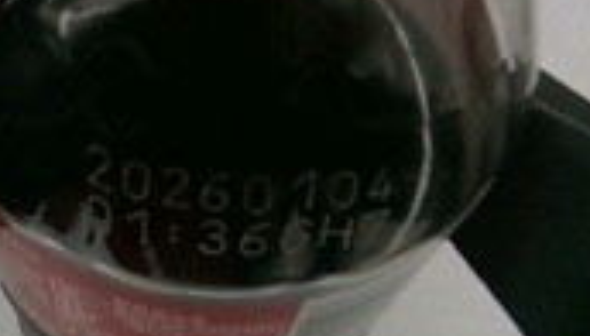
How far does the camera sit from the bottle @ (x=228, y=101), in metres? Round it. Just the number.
0.07
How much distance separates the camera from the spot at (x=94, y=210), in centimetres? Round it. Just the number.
7
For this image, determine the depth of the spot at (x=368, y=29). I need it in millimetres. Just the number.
67
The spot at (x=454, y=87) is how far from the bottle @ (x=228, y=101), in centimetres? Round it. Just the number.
2
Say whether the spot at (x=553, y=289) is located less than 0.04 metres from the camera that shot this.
no
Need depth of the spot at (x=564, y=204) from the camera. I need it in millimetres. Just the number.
93
